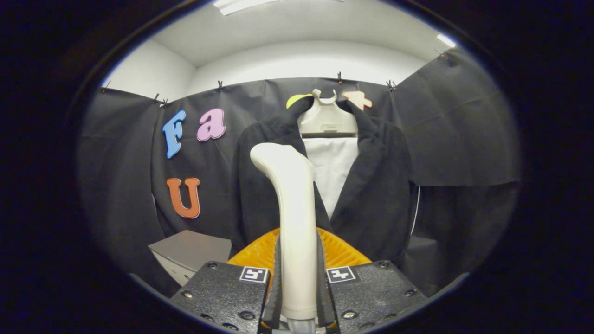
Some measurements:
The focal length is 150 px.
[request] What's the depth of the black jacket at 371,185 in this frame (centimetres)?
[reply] 24.8cm or so.
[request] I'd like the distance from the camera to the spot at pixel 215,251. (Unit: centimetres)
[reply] About 41.1cm.
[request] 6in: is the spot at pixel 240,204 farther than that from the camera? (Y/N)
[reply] Y.
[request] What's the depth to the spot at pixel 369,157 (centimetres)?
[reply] Around 24.8cm.
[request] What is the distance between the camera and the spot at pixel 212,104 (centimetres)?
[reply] Approximately 69.5cm.
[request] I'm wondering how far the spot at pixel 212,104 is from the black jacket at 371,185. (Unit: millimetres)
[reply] Looks like 924mm.
